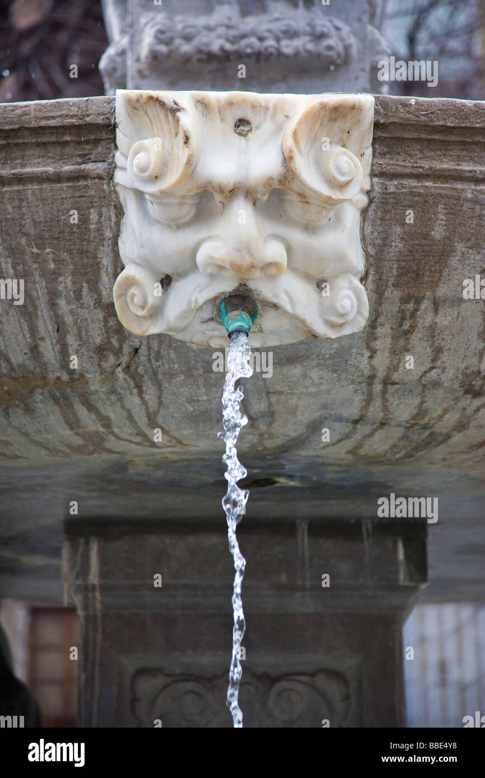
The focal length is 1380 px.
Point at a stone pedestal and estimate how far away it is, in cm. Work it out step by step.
Pixel: (281, 615)
Edges: (82, 622), (402, 615)
Size in the image = sqrt((402 - 82)^2 + (622 - 615)^2) = 320 px
Real size: about 51.7 cm
Distance from the camera = focal length * real size / size in the image = 1380 * 51.7 / 320 = 223.0 cm
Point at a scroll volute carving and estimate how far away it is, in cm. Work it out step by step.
Pixel: (329, 145)
Edges: (321, 200), (336, 95)
Size in the image = sqrt((336 - 321)^2 + (200 - 95)^2) = 106 px
Real size: about 12.0 cm
Distance from the camera = focal length * real size / size in the image = 1380 * 12.0 / 106 = 156.2 cm
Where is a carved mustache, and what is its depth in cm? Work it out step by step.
Pixel: (205, 289)
Edges: (113, 296), (366, 301)
Size in the image = sqrt((366 - 113)^2 + (301 - 296)^2) = 253 px
Real size: about 29.7 cm
Distance from the camera = focal length * real size / size in the image = 1380 * 29.7 / 253 = 162.0 cm
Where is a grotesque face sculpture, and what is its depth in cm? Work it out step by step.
Pixel: (242, 211)
Edges: (125, 214), (366, 205)
Size in the image = sqrt((366 - 125)^2 + (214 - 205)^2) = 241 px
Real size: about 27.5 cm
Distance from the camera = focal length * real size / size in the image = 1380 * 27.5 / 241 = 157.5 cm
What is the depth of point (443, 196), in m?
1.638
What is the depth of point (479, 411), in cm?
183.1
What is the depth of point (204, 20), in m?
2.462
